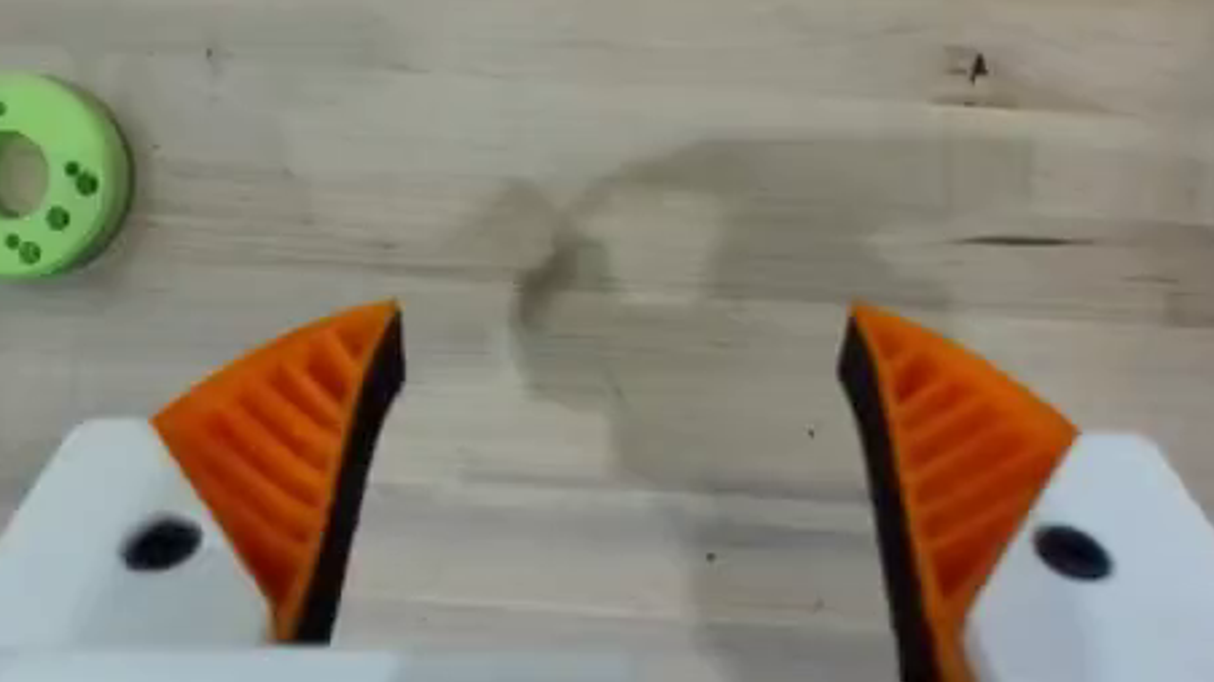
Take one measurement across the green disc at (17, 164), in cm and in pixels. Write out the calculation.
Actual size ≈ 8.6 cm
Endpoints: (17, 76), (17, 277)
Apparent size = 277 - 76 = 201 px
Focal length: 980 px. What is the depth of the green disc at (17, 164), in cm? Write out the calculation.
Depth = focal length * actual size / apparent size = 980 * 8.6 / 201 = 41.9 cm
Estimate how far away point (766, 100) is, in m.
0.432
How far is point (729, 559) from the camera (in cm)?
43.9
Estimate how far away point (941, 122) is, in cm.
43.1
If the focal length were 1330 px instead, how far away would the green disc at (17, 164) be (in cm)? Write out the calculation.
Depth = focal length * actual size / apparent size = 1330 * 8.6 / 201 = 56.9 cm
